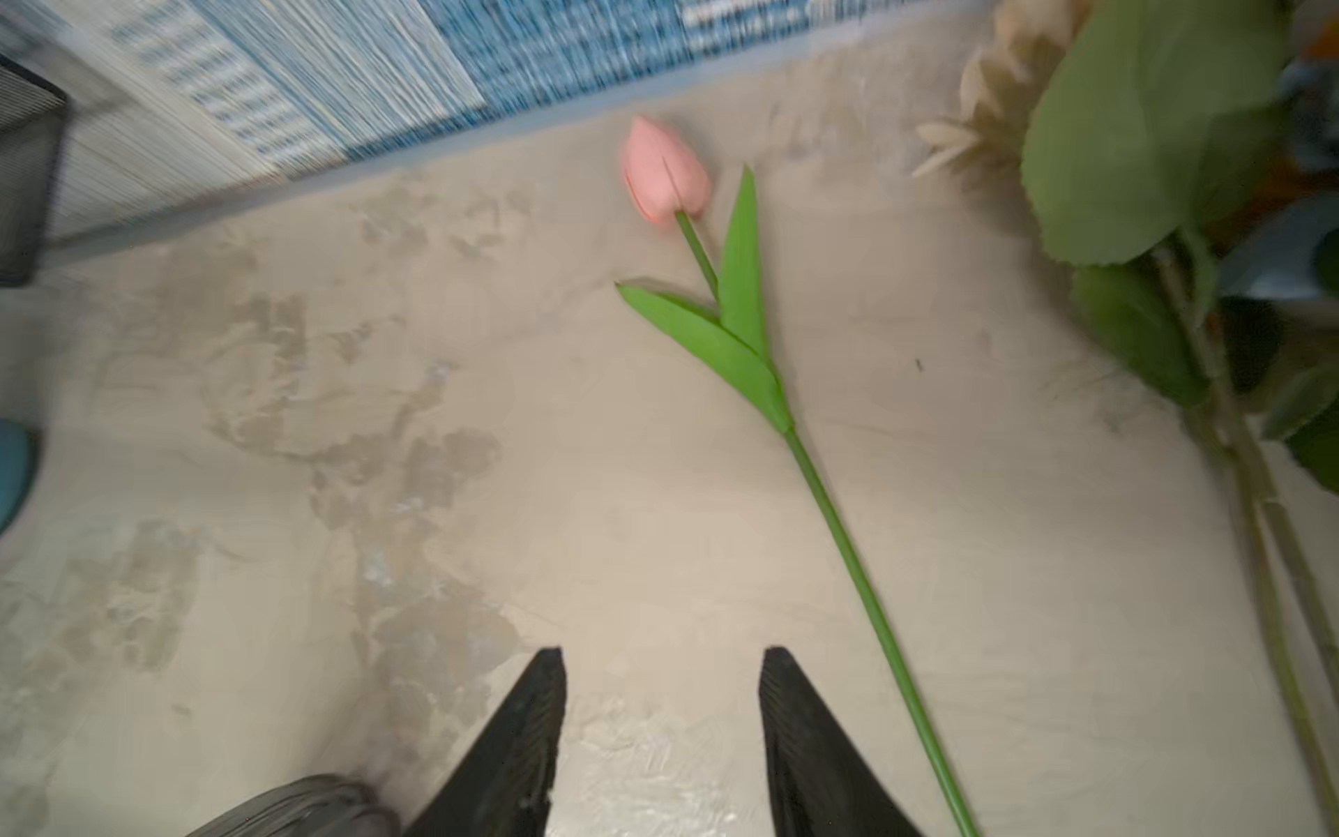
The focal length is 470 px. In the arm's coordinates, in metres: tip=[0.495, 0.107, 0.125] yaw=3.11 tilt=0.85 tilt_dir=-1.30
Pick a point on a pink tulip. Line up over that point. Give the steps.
Pink tulip: pixel (667, 178)
Spot straight below the gripper: (738, 635)
Gap right in the picture ~ -0.016 m
Gap up in the picture ~ 0.179 m
Picture right, in the arm's axes = (cos(yaw), sin(yaw)) = (cos(3.11), sin(3.11)) = (-1.000, 0.032)
Picture up, in the arm's axes = (-sin(yaw), cos(yaw)) = (-0.032, -1.000)
Move = gap right * picture right + gap up * picture up = -0.016 * (-1.000, 0.032) + 0.179 * (-0.032, -1.000) = (0.010, -0.180) m
New position = tip + move = (0.495, 0.107) + (0.010, -0.180) = (0.505, -0.073) m
Distance to move = sqrt(0.010**2 + (-0.180)**2) = 0.180 m
Lined up before the move (within 0.02 m)? 0.180 >= 0.02, so no
